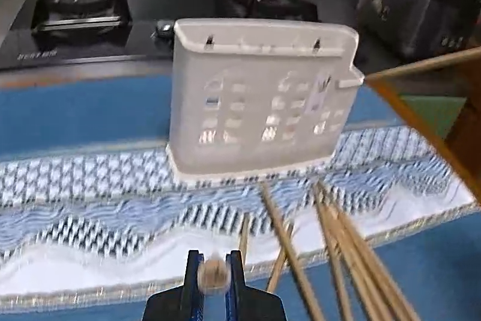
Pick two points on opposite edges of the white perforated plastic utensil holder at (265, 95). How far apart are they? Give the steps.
Actual span ≈ 15.6 cm
Opposite edges: (263, 172), (269, 21)
Apparent span = sqrt((269 - 263)^2 + (172 - 21)^2) = 151 px
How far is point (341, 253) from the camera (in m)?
0.323
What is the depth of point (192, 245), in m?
0.313
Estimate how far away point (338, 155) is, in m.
0.436
